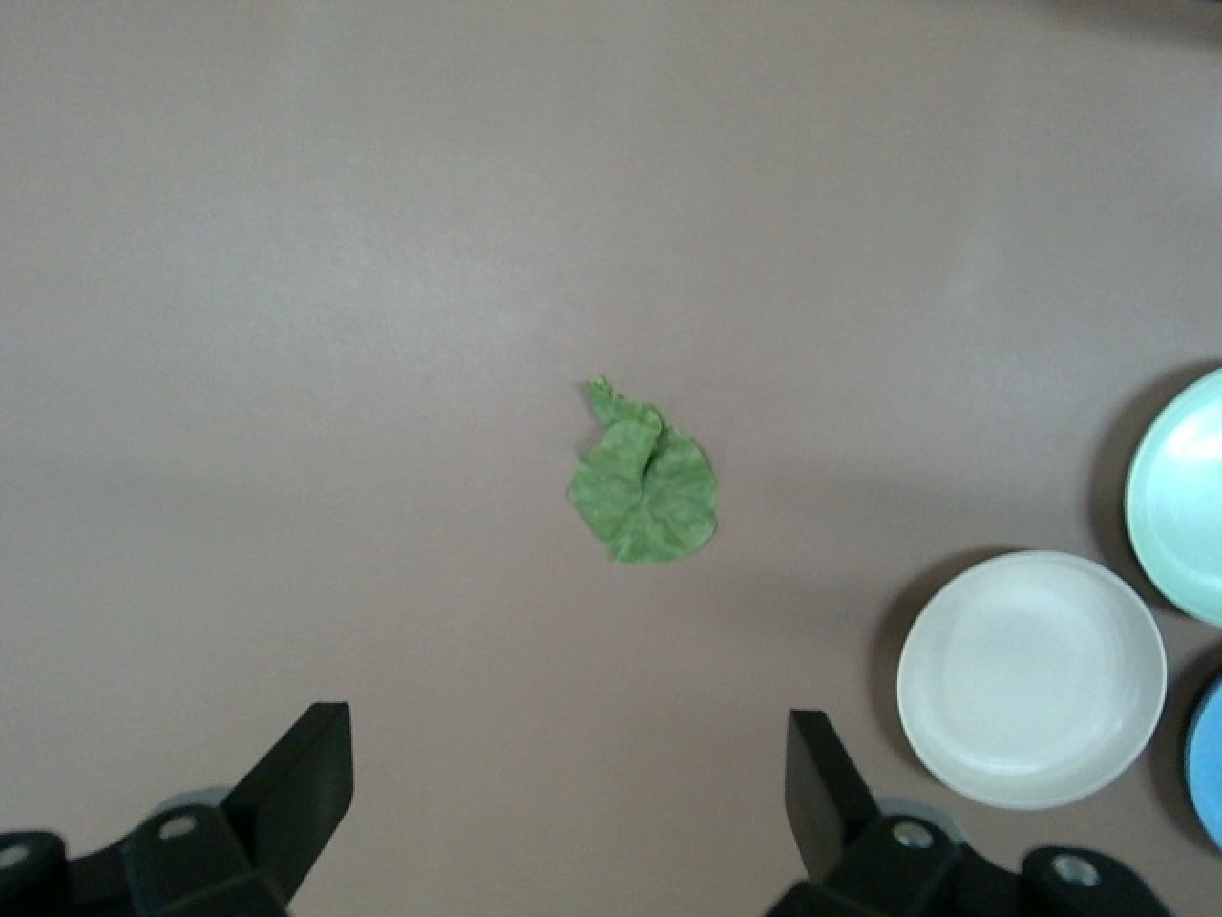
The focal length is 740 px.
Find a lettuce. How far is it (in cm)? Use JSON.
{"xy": [644, 497], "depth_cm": 56.5}
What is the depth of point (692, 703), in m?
0.586
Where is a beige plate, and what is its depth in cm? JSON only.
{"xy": [1032, 677], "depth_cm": 56.6}
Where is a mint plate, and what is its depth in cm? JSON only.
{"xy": [1184, 497], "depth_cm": 54.3}
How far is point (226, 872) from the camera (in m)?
0.092
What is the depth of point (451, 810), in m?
0.603
